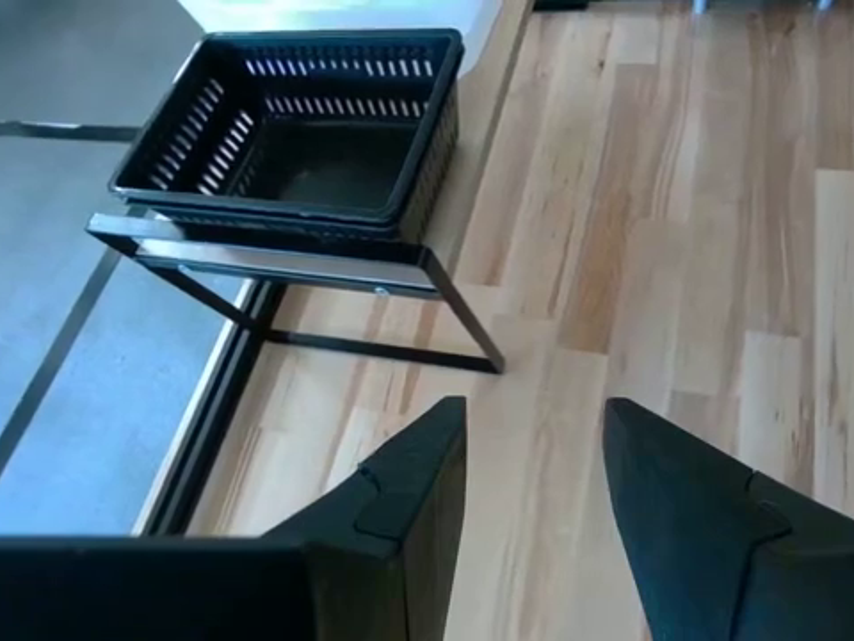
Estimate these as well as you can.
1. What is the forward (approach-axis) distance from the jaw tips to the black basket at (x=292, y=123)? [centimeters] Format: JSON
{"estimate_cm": 27.2}
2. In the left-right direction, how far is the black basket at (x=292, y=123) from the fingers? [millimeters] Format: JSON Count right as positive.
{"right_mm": -133}
